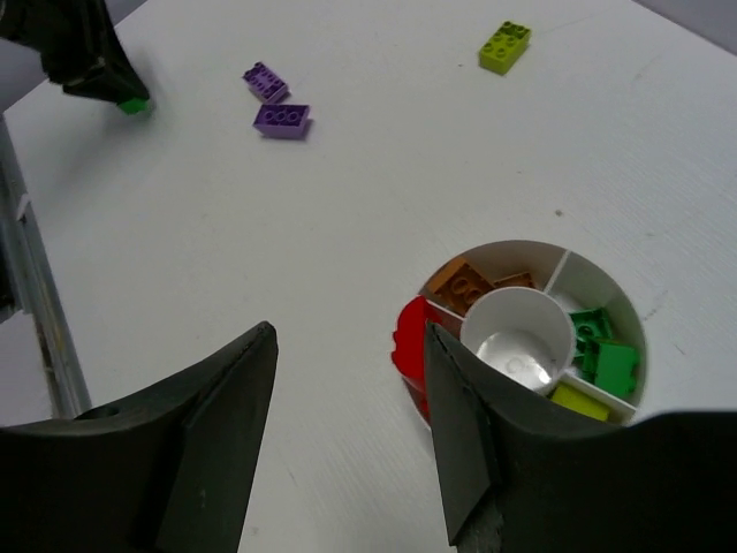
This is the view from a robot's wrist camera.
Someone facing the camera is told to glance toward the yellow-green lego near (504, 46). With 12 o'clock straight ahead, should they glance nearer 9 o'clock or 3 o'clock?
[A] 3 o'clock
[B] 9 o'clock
[B]
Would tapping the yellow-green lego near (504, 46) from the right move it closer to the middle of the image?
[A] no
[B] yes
[B]
